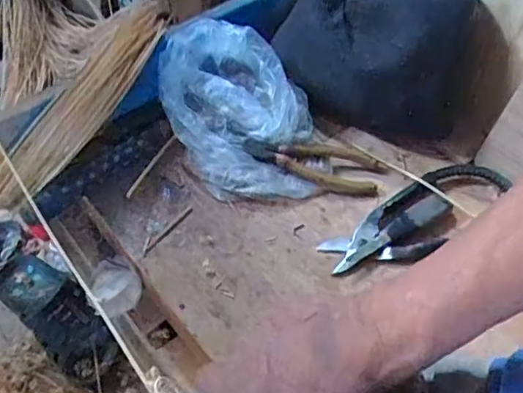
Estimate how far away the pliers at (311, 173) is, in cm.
61.4
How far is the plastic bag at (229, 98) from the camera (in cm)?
61.7
